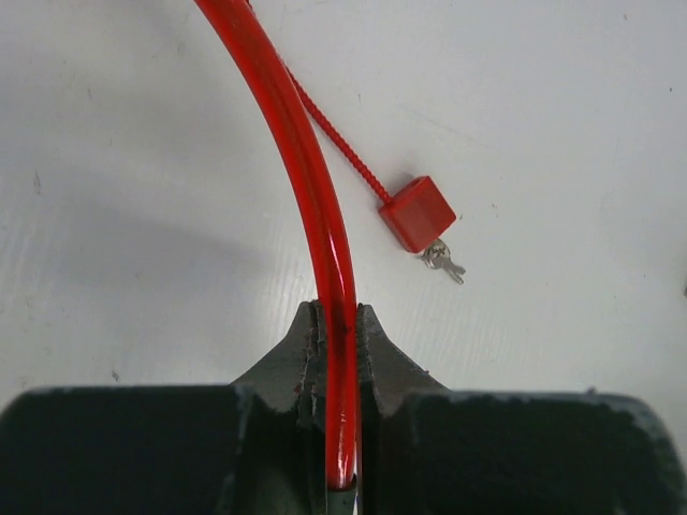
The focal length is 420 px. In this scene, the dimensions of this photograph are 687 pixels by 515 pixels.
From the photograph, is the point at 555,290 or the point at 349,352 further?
the point at 555,290

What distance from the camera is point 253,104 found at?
8.18 inches

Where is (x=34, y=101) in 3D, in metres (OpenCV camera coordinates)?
(-0.128, -0.066, 0.172)

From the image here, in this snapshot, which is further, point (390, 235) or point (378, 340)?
point (390, 235)

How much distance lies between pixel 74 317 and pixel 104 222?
0.143 ft

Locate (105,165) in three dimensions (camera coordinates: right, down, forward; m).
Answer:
(-0.105, -0.042, 0.184)

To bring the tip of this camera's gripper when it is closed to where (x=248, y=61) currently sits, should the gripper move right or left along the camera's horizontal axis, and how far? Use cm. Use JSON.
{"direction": "left", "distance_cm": 2.9}

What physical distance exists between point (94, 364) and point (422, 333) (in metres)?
0.175

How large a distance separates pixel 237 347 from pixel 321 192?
0.377ft

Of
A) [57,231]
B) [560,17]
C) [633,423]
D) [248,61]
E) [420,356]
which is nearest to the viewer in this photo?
[633,423]

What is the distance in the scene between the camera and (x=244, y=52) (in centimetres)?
12.6

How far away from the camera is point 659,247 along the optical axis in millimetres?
348

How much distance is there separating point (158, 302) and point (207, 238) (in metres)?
0.037

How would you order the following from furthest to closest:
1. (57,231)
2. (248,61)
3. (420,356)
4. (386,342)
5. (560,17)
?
(560,17), (420,356), (57,231), (248,61), (386,342)

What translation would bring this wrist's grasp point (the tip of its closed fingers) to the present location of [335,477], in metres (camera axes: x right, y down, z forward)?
(-0.003, 0.059, 0.000)

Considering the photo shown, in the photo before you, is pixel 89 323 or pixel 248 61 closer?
pixel 248 61

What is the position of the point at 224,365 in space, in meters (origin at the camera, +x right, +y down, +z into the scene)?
(-0.060, 0.052, 0.212)

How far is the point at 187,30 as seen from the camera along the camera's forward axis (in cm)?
19.3

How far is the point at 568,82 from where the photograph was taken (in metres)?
0.292

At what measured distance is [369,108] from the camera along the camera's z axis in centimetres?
23.3

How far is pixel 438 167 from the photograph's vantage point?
254 mm

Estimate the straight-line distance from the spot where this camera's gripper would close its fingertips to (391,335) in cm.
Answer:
10.7

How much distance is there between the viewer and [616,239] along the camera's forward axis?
32.5cm

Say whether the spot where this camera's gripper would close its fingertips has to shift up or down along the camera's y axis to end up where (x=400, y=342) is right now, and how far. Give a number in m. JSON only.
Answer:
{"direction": "down", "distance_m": 0.031}

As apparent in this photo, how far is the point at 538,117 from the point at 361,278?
16.8 centimetres

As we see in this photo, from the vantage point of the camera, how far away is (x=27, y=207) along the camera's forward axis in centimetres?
17.4

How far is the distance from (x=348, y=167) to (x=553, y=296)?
0.596ft
